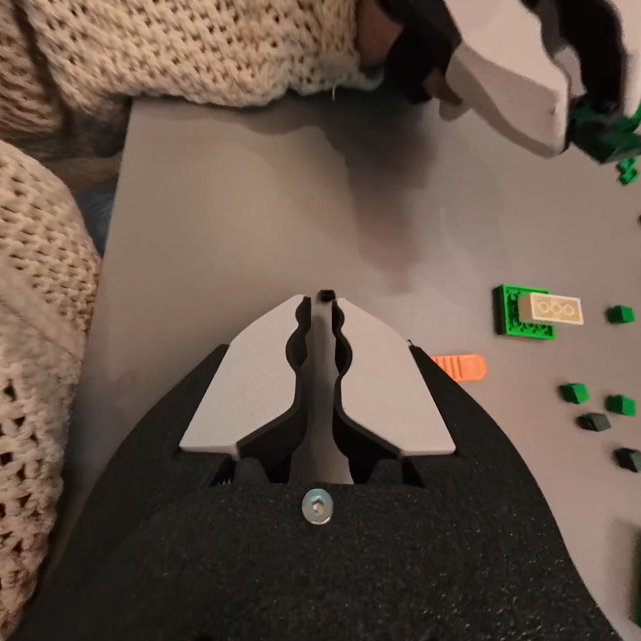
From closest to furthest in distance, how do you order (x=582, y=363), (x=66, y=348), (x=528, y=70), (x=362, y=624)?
1. (x=362, y=624)
2. (x=528, y=70)
3. (x=66, y=348)
4. (x=582, y=363)

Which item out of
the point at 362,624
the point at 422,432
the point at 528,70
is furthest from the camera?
the point at 528,70

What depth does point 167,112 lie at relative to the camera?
0.173 metres

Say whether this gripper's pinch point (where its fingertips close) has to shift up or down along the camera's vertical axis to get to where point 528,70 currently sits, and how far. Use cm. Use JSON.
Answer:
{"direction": "up", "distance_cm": 7.8}

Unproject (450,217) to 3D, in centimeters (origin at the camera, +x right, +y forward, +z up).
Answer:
(8.8, 18.2, 6.9)

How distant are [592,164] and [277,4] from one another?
246 millimetres

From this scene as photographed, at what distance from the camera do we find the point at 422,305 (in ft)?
0.546

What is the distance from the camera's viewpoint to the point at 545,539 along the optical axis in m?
0.049

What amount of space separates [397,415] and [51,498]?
13.4cm

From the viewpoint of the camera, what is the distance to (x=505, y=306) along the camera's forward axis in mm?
165

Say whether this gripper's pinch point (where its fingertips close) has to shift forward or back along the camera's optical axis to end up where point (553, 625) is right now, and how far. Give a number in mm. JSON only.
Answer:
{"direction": "back", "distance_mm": 106}

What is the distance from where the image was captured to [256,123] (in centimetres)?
18.0

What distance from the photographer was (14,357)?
0.093 meters

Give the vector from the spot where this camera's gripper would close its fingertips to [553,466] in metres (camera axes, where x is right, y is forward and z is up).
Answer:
(0.134, 0.012, -0.094)

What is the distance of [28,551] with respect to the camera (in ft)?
0.317

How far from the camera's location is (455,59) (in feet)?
0.336

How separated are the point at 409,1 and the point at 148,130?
15.7 centimetres

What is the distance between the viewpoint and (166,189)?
16.2 cm

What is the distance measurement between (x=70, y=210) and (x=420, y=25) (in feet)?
0.593

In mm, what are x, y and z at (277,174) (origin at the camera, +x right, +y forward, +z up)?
(-28, 174, 95)

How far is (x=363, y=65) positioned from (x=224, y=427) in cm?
21.0

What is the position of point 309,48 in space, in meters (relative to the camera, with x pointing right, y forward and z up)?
(-0.007, 0.160, 0.161)

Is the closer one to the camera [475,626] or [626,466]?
[475,626]

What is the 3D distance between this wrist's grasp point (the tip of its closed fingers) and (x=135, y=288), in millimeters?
103

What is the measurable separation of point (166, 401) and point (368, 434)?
5.5cm

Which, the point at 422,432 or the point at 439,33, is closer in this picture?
the point at 422,432

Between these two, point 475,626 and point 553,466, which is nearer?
point 475,626
